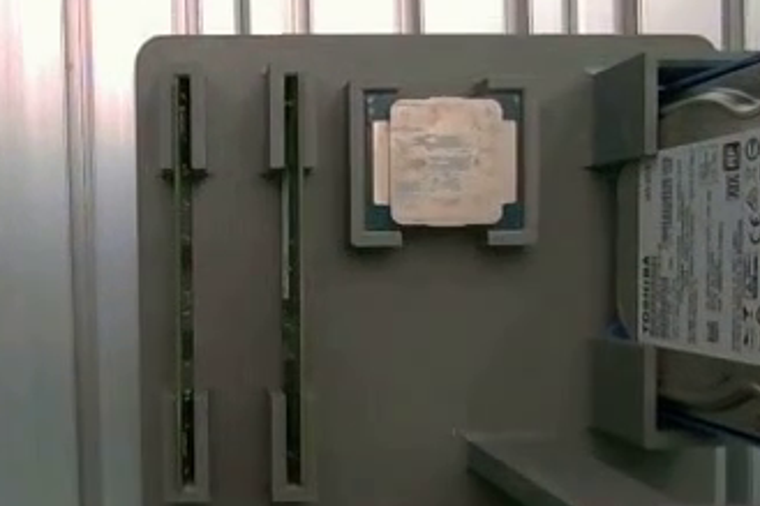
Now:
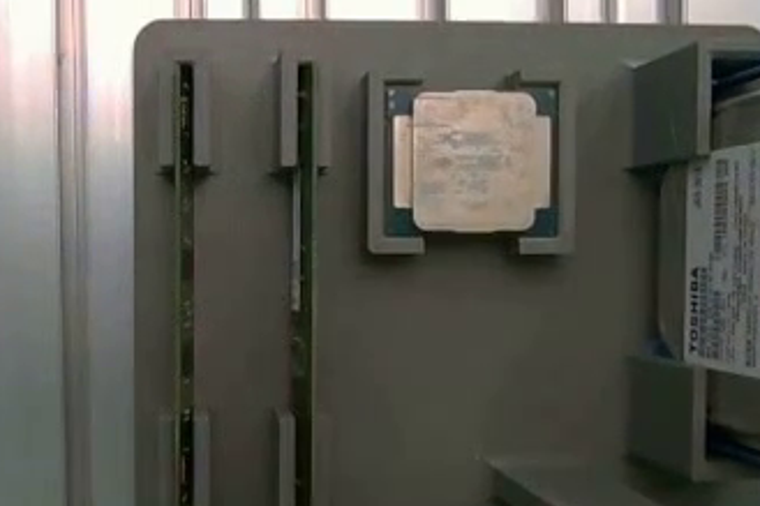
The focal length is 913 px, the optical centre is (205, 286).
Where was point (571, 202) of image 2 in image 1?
[536, 197]
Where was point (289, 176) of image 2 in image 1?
[278, 177]
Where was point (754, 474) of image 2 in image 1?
[702, 441]
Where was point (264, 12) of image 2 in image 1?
[254, 26]
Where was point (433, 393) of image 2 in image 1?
[412, 374]
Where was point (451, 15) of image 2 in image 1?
[426, 26]
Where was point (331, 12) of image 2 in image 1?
[316, 26]
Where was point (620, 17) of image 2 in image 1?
[580, 26]
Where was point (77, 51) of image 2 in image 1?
[84, 63]
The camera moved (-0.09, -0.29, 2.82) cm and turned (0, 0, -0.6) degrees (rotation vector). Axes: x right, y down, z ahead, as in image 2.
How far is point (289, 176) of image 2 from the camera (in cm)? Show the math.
In image 1: (278, 177)
Lens distortion: small
Without the rotation = (278, 177) rotated by (0, 0, 0.6) degrees = (279, 178)
Parallax in x = 279 − 289 = -10 px
Pixels from centre = 279 − 205 = 74 px
Depth = (focal length × move right − pixels from centre × move ahead) / parallax = (913 × (-0.09) − 74 × 2.82) / (-10) = (-82.17 − 208.68) / (-10) = -290.85 / (-10) = 29.1 cm
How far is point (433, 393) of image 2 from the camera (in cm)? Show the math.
In image 1: (412, 374)
Lens distortion: small
Without the rotation = (412, 374) rotated by (0, 0, 0.6) degrees = (411, 376)
Parallax in x = 411 − 433 = -22 px
Pixels from centre = 411 − 205 = 206 px
Depth = (focal length × move right − pixels from centre × move ahead) / parallax = (913 × (-0.09) − 206 × 2.82) / (-22) = (-82.17 − 580.92) / (-22) = -663.09 / (-22) = 30.1 cm
